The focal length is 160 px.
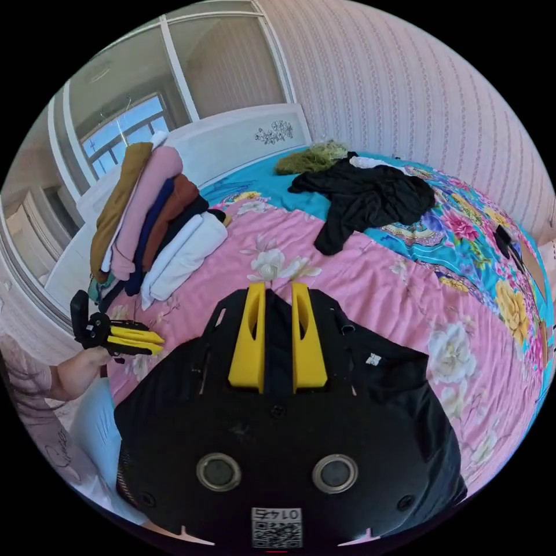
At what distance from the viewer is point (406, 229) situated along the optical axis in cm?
37.4

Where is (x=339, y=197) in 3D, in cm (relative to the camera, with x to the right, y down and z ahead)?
(19.8, -28.0, 46.7)

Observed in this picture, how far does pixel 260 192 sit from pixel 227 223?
0.902 ft

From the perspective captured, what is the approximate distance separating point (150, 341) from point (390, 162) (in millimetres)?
1464

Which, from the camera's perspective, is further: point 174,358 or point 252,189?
point 252,189

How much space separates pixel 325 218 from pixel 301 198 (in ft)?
0.60

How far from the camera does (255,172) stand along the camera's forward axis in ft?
3.09

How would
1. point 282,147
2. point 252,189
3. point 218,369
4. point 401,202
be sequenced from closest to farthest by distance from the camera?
point 218,369
point 401,202
point 252,189
point 282,147

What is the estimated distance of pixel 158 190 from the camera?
0.28 metres

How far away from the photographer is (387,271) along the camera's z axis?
0.973ft

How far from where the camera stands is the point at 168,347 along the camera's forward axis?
30.6cm

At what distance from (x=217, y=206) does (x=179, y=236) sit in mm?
437

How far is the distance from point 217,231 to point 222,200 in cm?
46.9

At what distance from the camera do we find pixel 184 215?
372mm

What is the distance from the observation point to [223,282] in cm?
38.8

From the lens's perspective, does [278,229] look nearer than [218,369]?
No

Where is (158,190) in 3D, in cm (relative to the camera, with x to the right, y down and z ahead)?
(-28.4, -21.8, 28.4)

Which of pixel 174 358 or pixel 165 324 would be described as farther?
pixel 165 324

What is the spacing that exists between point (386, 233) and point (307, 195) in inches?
13.75

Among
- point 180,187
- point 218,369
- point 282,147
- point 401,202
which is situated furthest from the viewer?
point 282,147

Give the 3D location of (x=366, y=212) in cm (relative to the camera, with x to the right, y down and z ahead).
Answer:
(25.9, -20.8, 41.2)

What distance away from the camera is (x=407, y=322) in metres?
0.22

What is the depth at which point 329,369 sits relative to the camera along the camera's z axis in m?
0.06
